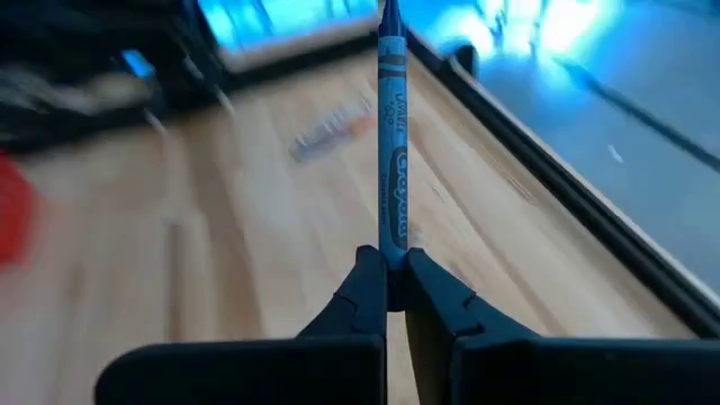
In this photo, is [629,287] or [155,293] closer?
[629,287]

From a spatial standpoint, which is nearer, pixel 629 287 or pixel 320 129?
pixel 629 287

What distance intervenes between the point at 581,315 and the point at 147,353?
0.34 meters

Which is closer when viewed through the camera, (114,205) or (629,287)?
(629,287)

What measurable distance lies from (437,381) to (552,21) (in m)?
2.83

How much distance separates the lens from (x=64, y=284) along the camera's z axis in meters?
0.38

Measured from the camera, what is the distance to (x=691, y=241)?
126.8cm

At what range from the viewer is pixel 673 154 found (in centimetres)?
152.4

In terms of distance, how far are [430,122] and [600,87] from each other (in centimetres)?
184.9

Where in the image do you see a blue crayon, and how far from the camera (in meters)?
(390, 147), 0.102 meters

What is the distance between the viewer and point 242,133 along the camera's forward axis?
51.3cm

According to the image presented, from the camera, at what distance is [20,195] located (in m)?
0.45

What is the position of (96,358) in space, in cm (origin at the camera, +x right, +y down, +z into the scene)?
(-24.4, 14.1, 32.4)

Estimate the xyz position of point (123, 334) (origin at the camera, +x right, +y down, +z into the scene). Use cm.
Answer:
(-22.7, 12.3, 33.6)

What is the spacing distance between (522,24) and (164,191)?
2.56 m

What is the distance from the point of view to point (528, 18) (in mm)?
2397

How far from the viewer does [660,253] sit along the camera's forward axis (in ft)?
1.01

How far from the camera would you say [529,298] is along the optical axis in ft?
1.03
